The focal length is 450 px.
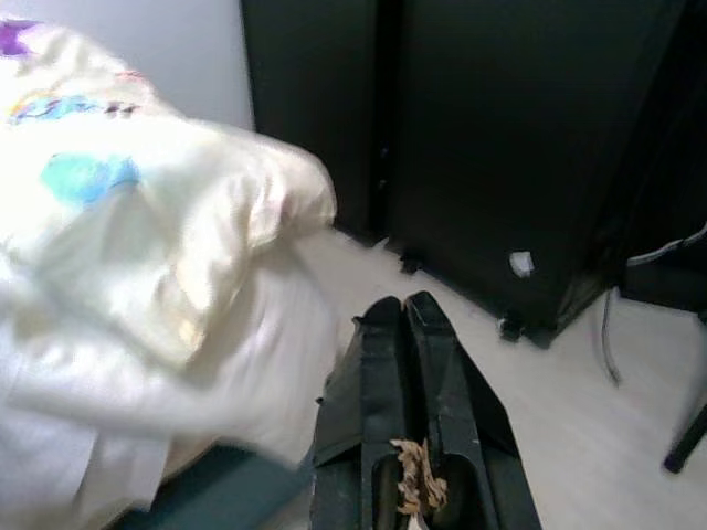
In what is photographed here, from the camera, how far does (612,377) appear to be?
2.883 feet

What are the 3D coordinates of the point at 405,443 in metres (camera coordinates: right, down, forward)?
(0.008, 0.027, 0.066)

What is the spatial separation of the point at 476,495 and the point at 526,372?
0.908m

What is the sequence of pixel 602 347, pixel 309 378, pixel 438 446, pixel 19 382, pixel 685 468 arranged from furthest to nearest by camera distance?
pixel 602 347
pixel 685 468
pixel 309 378
pixel 19 382
pixel 438 446

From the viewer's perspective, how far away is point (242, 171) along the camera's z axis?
35.7 centimetres

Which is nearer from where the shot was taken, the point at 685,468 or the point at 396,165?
the point at 685,468

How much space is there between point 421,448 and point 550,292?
0.855 m

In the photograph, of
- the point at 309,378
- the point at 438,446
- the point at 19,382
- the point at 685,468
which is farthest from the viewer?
the point at 685,468

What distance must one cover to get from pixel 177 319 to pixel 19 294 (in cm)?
9.2

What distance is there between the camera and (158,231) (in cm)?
30.0

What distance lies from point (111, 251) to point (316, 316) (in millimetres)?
198

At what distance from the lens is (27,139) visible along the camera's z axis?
0.338m

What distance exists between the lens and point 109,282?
0.275 meters

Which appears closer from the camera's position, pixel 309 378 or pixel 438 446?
pixel 438 446

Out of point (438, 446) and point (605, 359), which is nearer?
point (438, 446)

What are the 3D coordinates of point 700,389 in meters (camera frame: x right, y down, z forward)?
(0.669, 0.247, 0.858)

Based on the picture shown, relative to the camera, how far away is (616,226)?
0.815 meters

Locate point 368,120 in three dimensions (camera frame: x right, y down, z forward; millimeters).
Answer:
(35, -300, 969)

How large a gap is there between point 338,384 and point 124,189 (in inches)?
11.87

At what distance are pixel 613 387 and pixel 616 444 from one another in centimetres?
11.7

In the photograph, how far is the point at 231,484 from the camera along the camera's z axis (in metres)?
0.483

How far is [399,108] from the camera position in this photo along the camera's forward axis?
0.928 m

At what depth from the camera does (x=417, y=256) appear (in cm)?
110.0
